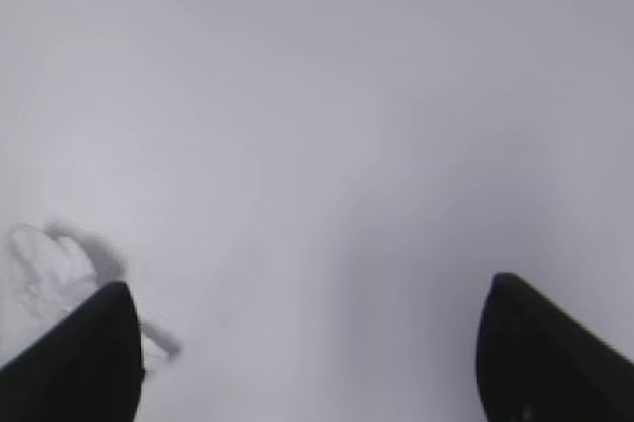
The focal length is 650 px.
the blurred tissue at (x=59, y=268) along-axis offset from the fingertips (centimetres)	19.1
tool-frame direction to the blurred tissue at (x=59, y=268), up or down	down
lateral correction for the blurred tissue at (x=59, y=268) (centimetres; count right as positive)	-12.6
